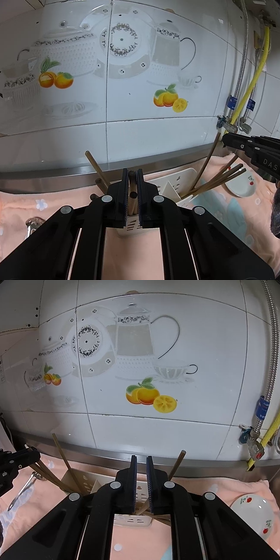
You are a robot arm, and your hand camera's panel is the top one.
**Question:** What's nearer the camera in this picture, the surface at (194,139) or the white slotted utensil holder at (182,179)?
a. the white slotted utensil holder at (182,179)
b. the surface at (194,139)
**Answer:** a

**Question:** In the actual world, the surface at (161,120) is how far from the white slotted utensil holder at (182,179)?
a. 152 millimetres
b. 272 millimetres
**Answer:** a

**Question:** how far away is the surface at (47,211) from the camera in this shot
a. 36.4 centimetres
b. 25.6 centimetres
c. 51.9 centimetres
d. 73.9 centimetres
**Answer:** b

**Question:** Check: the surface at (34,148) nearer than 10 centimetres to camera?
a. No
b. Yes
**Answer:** a

